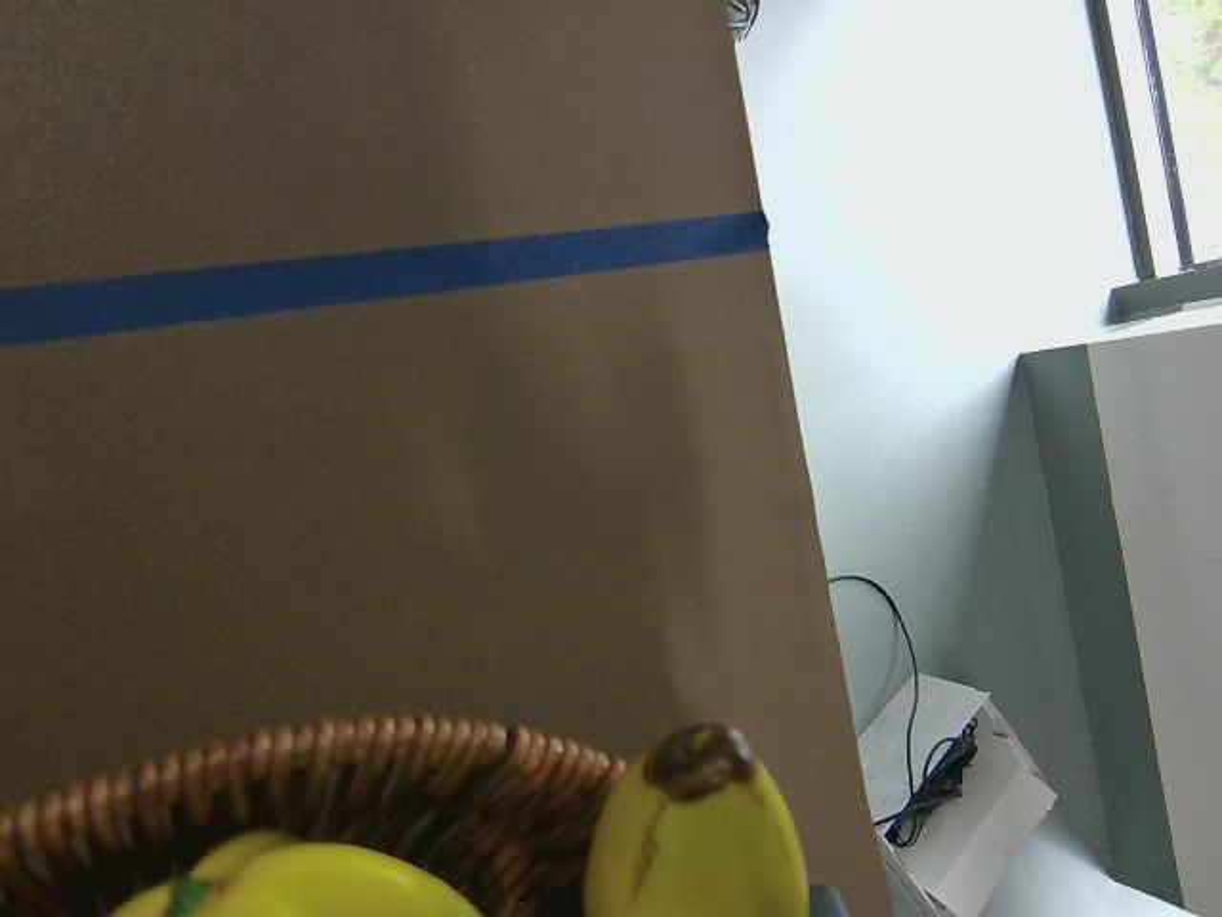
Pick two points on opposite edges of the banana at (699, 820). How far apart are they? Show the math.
Physical size ≈ 2.9 cm
Edges: (598, 820), (791, 820)
Size in the image = 791 - 598 = 193 px
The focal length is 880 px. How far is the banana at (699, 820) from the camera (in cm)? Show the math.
Depth = focal length · physical size / size in the image = 880 · 2.9 / 193 = 13.2 cm
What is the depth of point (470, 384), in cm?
19.6
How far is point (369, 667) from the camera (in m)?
0.186
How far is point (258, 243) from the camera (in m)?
0.178
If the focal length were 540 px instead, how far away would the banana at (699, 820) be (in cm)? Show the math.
Depth = focal length · physical size / size in the image = 540 · 2.9 / 193 = 8.1 cm
